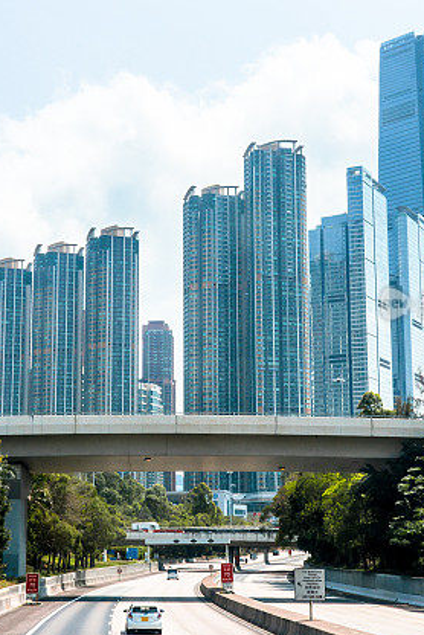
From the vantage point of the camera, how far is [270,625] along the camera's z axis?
43021mm

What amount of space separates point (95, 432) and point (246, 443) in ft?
30.4

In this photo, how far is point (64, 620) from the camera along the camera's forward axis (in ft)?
166

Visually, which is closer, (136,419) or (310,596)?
(310,596)

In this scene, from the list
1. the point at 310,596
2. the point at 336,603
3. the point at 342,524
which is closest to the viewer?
the point at 310,596

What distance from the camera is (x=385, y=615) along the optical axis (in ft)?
166

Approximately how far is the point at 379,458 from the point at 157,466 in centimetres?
1486

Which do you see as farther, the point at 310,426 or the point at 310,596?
the point at 310,426

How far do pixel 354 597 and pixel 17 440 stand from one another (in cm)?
2463

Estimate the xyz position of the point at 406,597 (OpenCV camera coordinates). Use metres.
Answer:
(11.21, 16.14, 62.92)

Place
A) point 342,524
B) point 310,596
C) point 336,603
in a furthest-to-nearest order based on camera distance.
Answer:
point 342,524
point 336,603
point 310,596

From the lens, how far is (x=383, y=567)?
77.0 metres

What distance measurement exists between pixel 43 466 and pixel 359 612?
90.8 ft

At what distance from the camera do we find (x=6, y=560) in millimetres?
73936

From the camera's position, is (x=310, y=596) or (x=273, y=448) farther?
(x=273, y=448)

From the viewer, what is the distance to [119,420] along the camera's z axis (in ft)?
211

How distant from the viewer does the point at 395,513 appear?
228ft

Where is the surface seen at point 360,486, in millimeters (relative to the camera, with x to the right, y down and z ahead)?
(9757, 11075, 71552)

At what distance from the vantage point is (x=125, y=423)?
64.3 m

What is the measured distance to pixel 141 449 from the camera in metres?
66.6

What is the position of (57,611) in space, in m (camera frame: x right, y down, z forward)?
(-8.26, 15.69, 58.35)

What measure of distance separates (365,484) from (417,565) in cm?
603

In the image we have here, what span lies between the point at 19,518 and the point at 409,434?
86.8ft
